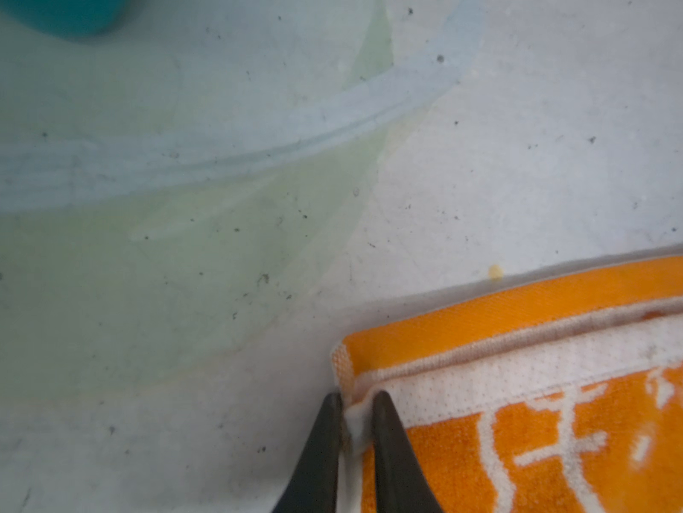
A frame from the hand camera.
What distance separates the surface at 186,188 from the camera? Answer in cm.
9.4 cm
What distance separates the surface at 635,446 from the camera? Answer in cm.
10.5 cm
What distance separates the surface at 143,235 from the camera? Answer in cm.
9.3 cm
What distance separates the surface at 254,353 from the camera? Answer in cm.
9.7 cm
What distance separates the surface at 607,190 from the camera? Answer in cm.
11.4 cm
What distance separates the surface at 133,135 from the camera? Answer in cm.
9.2 cm
